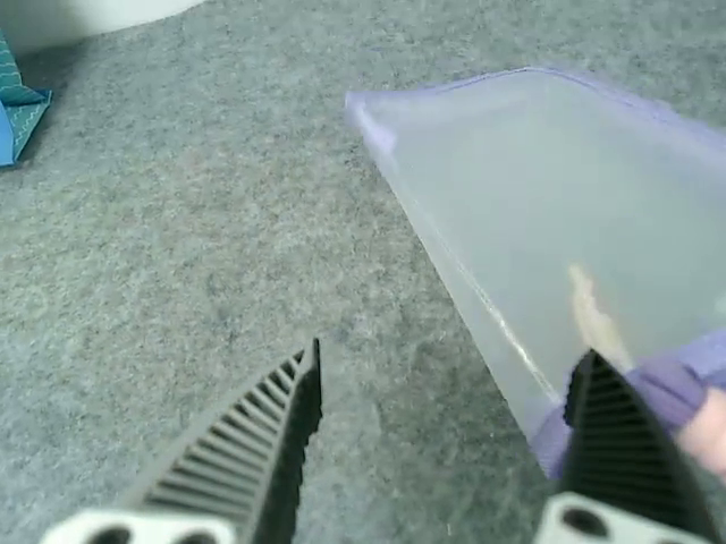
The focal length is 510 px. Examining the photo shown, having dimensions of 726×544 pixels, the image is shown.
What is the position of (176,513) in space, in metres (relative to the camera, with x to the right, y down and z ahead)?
(-0.027, 0.036, 0.077)

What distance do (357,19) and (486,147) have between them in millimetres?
160

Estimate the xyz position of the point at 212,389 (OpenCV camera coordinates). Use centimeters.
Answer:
(-6.8, 5.4, 23.7)

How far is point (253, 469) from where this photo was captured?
8.5 cm

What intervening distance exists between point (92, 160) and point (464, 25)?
26.5 cm

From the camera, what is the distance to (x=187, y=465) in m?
0.086

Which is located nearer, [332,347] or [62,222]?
[332,347]

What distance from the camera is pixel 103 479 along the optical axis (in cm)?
22.4

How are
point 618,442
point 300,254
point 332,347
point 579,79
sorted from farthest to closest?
1. point 579,79
2. point 300,254
3. point 332,347
4. point 618,442

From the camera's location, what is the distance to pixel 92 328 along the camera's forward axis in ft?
0.881

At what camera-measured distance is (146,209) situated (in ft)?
1.012

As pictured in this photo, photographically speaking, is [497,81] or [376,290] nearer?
[376,290]

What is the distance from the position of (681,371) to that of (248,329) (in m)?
0.185

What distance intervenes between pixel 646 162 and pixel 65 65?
42.2cm

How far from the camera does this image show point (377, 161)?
296 mm

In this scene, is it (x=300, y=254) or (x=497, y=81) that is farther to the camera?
(x=497, y=81)

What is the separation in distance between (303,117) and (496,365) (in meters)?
0.200

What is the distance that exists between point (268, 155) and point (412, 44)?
0.127 meters

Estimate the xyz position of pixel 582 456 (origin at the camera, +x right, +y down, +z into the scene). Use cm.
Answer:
(3.8, 3.2, 8.9)

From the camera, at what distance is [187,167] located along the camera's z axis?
0.321m

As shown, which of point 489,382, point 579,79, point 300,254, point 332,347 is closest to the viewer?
point 489,382

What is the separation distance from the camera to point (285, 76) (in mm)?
352

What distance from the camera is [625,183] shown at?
258mm
